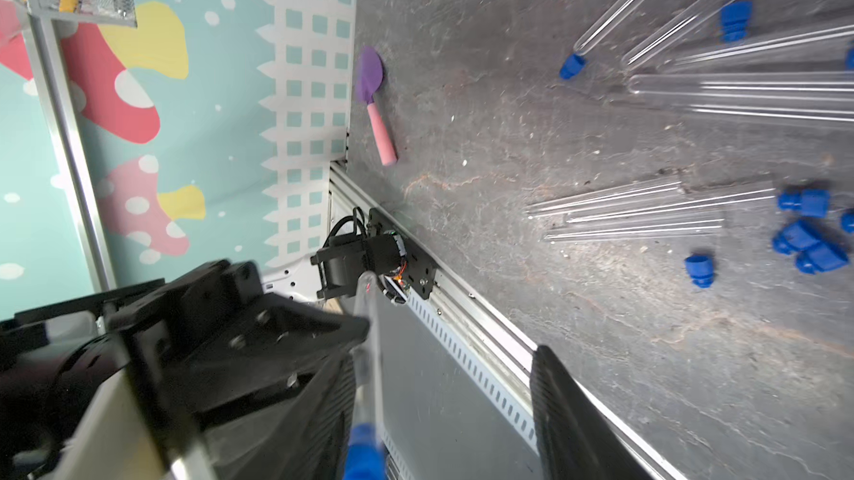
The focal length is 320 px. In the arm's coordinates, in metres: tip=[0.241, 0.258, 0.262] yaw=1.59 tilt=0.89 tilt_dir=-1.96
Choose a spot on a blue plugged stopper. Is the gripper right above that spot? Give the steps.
Blue plugged stopper: pixel (699, 266)
Where the gripper would land: (678, 230)
Error right in the picture ≈ 0.019 m
Error up in the picture ≈ -0.021 m
Picture right, in the arm's axes = (cos(yaw), sin(yaw)) = (cos(1.59), sin(1.59)) = (-0.019, 1.000)
Picture up, in the arm's axes = (-sin(yaw), cos(yaw)) = (-1.000, -0.019)
Move = error right × picture right + error up × picture up = 0.019 × (-0.019, 1.000) + (-0.021) × (-1.000, -0.019) = (0.021, 0.019) m
New position = tip + move = (0.241, 0.258) + (0.021, 0.019) = (0.262, 0.277) m
Length of the move = √(0.021² + 0.019²) = 0.028 m
Lined up (within 0.02 m)? 0.028 ≥ 0.02, so no
